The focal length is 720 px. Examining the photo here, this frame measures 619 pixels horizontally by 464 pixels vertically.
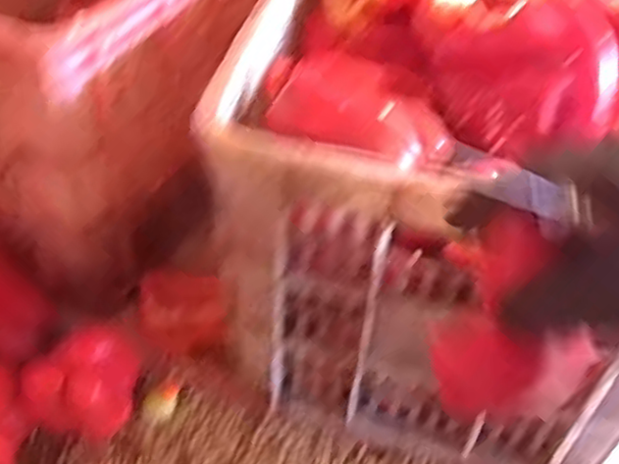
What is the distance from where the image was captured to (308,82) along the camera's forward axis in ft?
1.67

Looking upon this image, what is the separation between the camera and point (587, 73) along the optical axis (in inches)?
18.65

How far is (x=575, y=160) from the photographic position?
0.919 ft

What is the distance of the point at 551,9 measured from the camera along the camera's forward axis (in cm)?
49.4

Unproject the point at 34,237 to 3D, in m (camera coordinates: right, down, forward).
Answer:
(-0.240, 0.006, 0.618)

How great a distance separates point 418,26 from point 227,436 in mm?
376

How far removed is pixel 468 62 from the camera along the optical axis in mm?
503

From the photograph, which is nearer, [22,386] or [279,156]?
[279,156]

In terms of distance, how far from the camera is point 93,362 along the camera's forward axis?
60.7 cm

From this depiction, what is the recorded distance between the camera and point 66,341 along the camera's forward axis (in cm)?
60.3

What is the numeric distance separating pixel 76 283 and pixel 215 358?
0.462 feet

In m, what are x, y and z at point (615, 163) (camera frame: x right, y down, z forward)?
(0.114, -0.025, 0.274)

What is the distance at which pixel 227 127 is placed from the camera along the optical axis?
44.3cm

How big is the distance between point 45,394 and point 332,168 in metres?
0.32

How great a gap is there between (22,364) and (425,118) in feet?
1.22

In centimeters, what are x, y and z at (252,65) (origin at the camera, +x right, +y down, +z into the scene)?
(-4.2, -12.0, 52.2)

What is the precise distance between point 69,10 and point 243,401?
0.55 meters

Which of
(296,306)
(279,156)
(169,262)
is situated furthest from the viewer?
(169,262)

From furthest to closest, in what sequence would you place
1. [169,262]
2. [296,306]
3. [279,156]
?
[169,262] → [296,306] → [279,156]

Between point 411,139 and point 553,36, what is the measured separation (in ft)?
0.42

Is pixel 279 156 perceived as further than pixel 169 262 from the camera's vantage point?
No

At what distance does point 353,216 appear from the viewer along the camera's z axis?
1.449 feet
